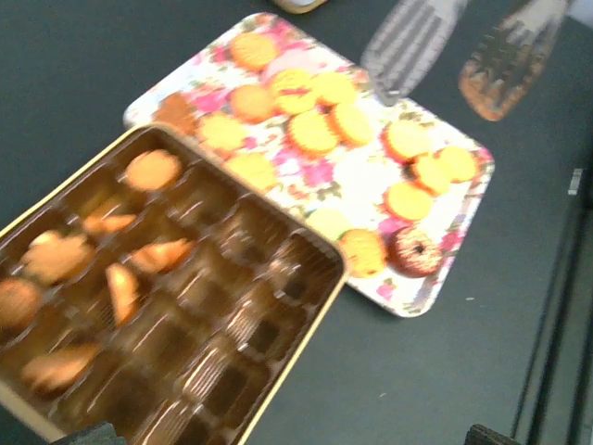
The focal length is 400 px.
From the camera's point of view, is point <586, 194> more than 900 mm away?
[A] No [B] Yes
[A]
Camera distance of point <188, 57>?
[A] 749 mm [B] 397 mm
[B]
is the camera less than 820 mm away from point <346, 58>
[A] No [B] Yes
[B]
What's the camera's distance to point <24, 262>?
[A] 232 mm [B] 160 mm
[A]
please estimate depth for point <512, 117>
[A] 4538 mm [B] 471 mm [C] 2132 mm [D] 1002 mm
[B]
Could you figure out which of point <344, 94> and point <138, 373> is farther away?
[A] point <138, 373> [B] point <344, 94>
[B]
